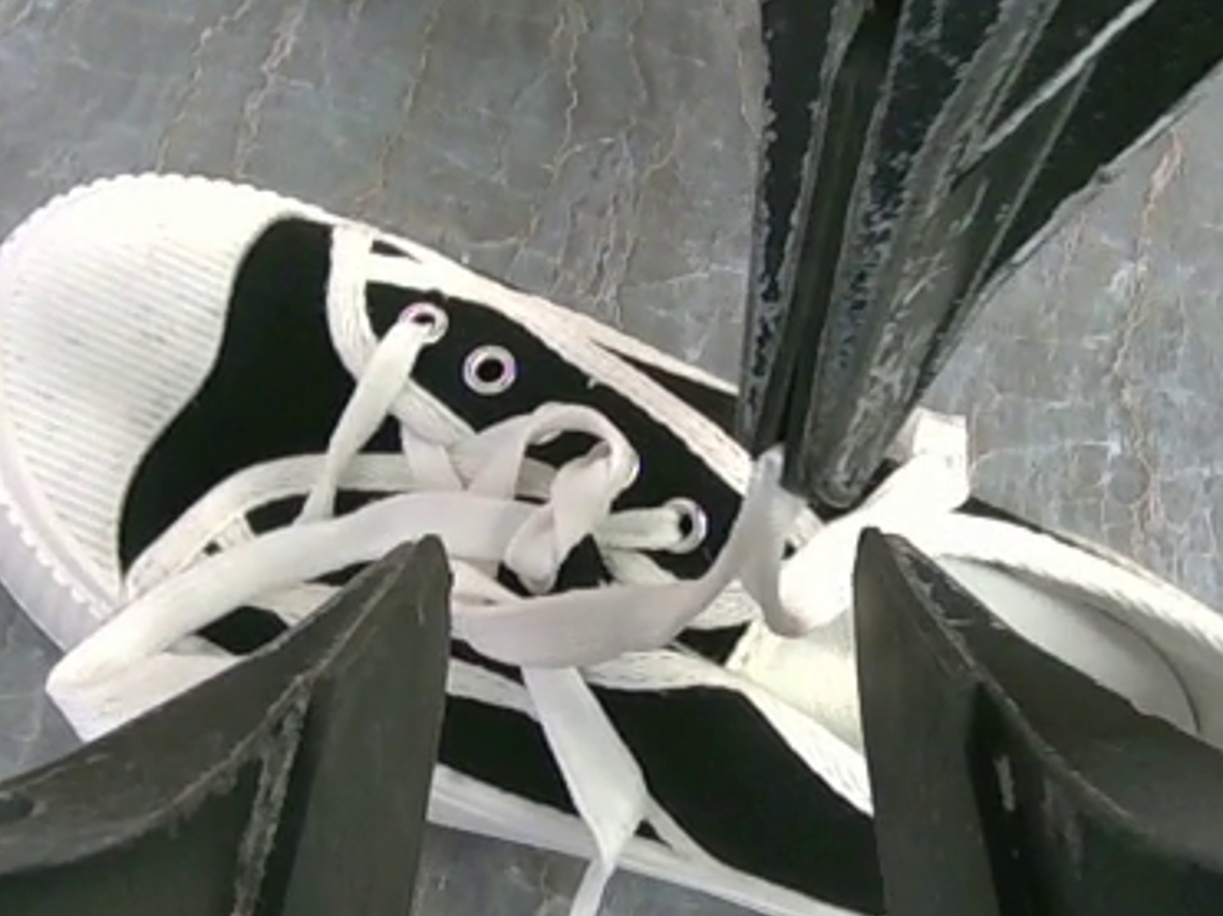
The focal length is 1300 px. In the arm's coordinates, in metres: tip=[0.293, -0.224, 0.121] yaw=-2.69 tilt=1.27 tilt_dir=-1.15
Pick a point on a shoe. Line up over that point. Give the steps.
Shoe: at (219, 387)
Going straight down, the gripper lands at: (631, 633)
Error right in the picture ≈ -0.070 m
Error up in the picture ≈ 0.048 m
Picture right, in the arm's axes = (cos(yaw), sin(yaw)) = (cos(-2.69), sin(-2.69)) = (-0.900, -0.436)
Picture up, in the arm's axes = (-sin(yaw), cos(yaw)) = (0.436, -0.900)
Move = error right * picture right + error up * picture up = -0.070 * (-0.900, -0.436) + 0.048 * (0.436, -0.900) = (0.084, -0.013) m
Goal = tip + move = (0.293, -0.224) + (0.084, -0.013) = (0.377, -0.237) m
Distance to move = sqrt(0.084^2 + (-0.013)^2) = 0.085 m
Lined up already (within 0.02 m)? 0.085 >= 0.02, so no
